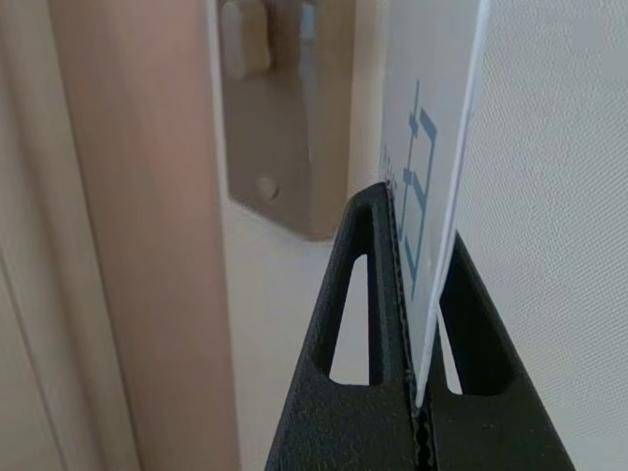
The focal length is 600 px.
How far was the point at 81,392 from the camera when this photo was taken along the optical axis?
0.626 meters

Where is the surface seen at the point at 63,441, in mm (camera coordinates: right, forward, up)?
(-259, 628, -213)

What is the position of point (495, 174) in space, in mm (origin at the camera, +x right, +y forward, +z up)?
(68, 224, 23)

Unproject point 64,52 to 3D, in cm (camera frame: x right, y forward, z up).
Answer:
(-18.3, 44.8, 13.4)

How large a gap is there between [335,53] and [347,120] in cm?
3.1

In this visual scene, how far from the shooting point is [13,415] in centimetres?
56.8

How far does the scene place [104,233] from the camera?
1.794 feet

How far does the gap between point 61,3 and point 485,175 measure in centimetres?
33.6

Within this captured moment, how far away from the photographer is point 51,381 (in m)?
0.581

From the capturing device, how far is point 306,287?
346mm

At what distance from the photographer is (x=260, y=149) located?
0.306 meters

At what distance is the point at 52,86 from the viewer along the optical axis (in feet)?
1.534

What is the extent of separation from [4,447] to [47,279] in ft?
0.593

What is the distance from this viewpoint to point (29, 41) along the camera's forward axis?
43.9 cm

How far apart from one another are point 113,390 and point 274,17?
1.754ft

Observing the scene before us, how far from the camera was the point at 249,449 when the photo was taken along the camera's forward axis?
0.510m
